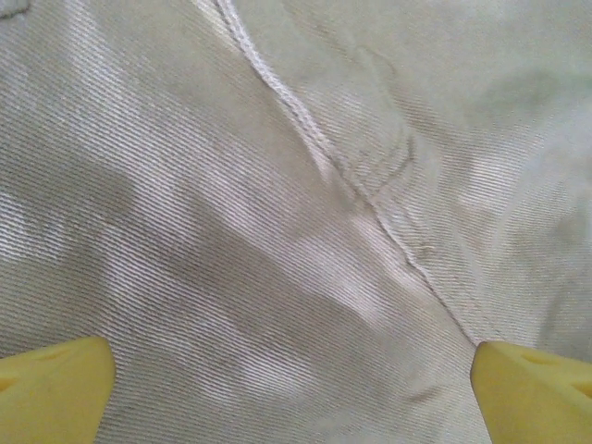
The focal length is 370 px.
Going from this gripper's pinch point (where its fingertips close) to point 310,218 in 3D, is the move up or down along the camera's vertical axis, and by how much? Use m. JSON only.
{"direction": "up", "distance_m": 0.037}

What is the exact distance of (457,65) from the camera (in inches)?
6.18

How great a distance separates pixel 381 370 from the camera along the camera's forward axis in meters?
0.149

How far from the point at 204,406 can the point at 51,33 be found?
0.410 ft

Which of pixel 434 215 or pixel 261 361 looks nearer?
pixel 261 361

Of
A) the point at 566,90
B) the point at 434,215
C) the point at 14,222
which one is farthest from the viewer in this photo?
the point at 566,90

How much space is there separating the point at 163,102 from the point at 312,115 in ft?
0.170

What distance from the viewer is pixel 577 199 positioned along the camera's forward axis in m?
0.189

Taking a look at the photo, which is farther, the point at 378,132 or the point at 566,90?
the point at 566,90

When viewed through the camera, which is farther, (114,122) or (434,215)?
(434,215)

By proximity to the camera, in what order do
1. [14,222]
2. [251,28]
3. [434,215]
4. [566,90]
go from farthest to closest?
[566,90] → [434,215] → [251,28] → [14,222]

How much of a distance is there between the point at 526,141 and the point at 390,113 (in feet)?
0.260

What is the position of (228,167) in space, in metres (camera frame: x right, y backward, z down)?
(-0.021, -0.123, -0.019)

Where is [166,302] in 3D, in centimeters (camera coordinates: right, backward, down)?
(-4.0, -11.8, 2.5)

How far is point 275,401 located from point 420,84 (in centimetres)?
13.8

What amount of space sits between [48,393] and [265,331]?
0.071 meters

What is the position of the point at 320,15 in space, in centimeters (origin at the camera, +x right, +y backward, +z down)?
(1.1, -13.3, -7.7)

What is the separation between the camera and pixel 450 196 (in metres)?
0.158

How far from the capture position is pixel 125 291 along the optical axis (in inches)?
4.45

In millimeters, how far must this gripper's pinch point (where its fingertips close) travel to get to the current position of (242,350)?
39

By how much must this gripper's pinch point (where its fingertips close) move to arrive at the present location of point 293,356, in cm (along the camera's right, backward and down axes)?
(0.1, -4.1, 1.4)

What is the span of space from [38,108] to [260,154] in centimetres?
6.7

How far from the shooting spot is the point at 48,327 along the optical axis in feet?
0.347

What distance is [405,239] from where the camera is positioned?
150mm

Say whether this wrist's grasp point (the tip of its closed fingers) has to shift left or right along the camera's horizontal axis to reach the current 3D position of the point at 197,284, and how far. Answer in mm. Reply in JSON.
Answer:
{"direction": "left", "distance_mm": 32}

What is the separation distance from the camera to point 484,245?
0.545 ft

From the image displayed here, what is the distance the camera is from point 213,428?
0.124 metres
